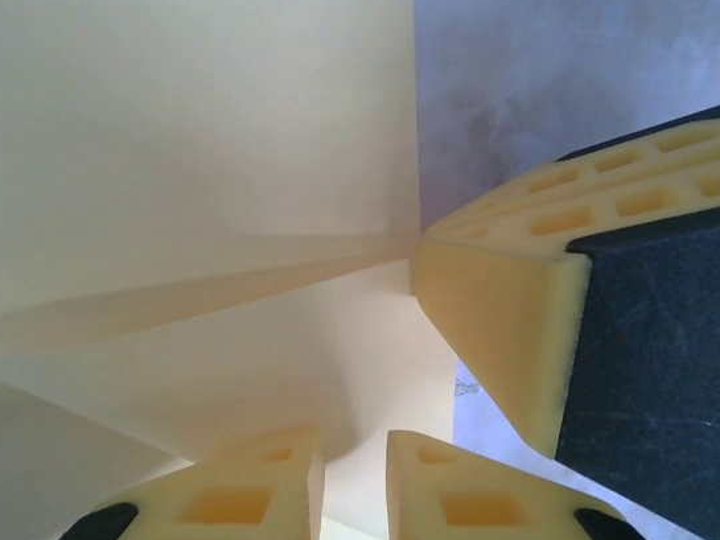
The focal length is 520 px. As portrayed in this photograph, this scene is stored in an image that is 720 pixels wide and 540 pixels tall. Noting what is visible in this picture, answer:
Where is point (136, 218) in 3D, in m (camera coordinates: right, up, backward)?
(-0.036, 0.008, -0.082)

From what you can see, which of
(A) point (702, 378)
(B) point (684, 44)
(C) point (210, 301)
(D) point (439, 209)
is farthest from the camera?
(B) point (684, 44)

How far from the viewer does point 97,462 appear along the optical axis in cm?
8.8

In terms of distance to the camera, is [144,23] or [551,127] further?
[551,127]

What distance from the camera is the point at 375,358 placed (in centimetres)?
11.8

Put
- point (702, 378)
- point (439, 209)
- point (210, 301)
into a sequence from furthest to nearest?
point (439, 209)
point (210, 301)
point (702, 378)

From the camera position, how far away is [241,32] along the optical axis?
0.084 metres

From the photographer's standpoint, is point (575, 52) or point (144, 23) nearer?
point (144, 23)

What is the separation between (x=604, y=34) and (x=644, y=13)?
0.78 inches

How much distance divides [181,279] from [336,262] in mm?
31

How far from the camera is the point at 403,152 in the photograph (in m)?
0.109

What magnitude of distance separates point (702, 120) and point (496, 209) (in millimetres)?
44

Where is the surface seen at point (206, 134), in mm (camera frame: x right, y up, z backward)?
(-25, 22, -85)

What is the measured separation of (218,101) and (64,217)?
0.030m

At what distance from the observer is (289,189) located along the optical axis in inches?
3.78

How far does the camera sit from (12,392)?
0.256 feet

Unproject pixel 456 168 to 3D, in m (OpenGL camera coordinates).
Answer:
(0.022, 0.023, -0.119)

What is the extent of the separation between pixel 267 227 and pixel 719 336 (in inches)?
2.74

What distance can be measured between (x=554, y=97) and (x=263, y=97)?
80mm

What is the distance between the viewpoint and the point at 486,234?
86mm

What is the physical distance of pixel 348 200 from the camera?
0.341ft

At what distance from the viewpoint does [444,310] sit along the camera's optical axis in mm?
98

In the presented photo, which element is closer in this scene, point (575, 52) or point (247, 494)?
point (247, 494)
